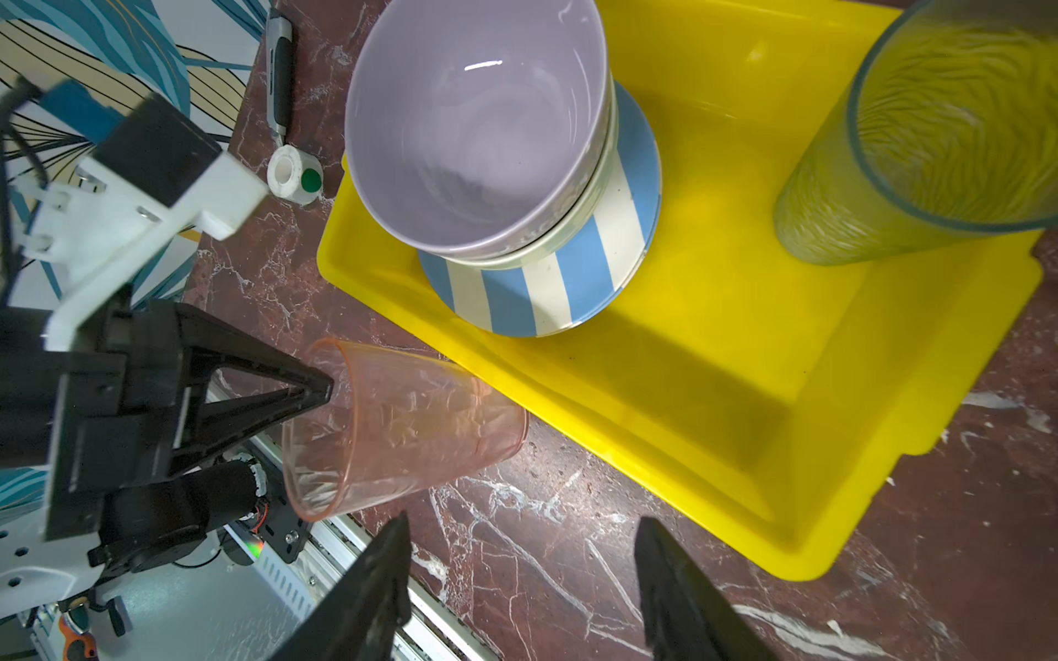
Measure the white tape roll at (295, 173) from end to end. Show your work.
True span ≈ 6.0 cm
Opposite edges: (268, 166), (322, 183)
Span in pixels = √((322 - 268)² + (183 - 166)²) = 57 px
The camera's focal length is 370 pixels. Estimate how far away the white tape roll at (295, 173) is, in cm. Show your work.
Depth = focal length × true span / span in pixels = 370 × 6.0 / 57 = 38.9 cm
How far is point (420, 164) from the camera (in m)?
0.255
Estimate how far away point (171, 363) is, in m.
0.140
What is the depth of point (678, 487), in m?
0.200
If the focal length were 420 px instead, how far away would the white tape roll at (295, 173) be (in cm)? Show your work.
Depth = focal length × true span / span in pixels = 420 × 6.0 / 57 = 44.2 cm
